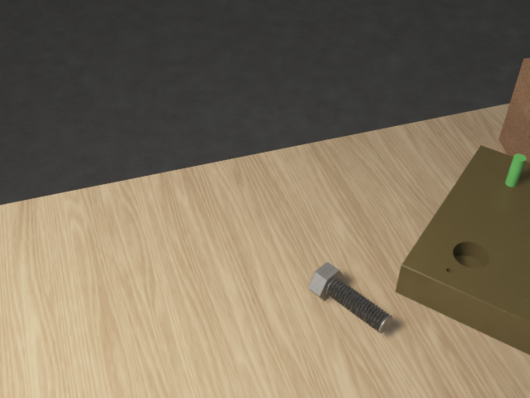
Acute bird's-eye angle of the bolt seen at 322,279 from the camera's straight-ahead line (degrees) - 46 deg
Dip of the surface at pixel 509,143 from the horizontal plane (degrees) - 90 deg
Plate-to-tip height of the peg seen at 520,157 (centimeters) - 2.8 centimetres
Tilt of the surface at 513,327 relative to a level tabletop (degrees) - 90 deg
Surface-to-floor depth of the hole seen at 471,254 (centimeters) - 1.6 centimetres
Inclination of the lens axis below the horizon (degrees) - 43 deg
